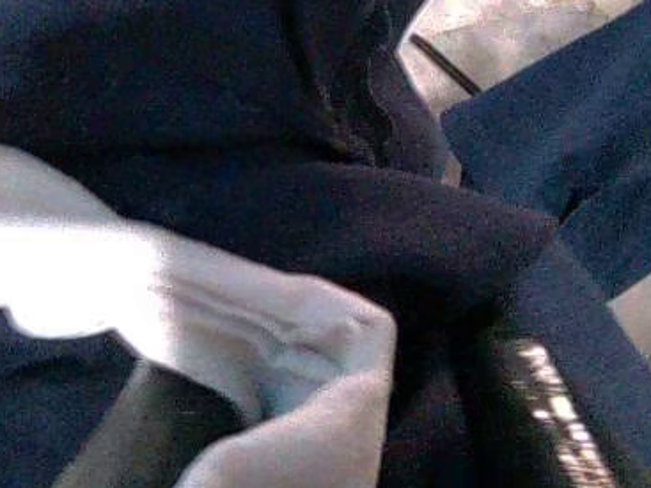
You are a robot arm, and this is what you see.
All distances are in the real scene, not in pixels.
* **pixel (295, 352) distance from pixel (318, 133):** 1.2 inches
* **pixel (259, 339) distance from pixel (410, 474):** 0.8 inches
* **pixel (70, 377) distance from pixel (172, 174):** 1.7 inches
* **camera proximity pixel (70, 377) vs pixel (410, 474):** pixel (410, 474)
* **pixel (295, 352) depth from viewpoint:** 2.6 inches
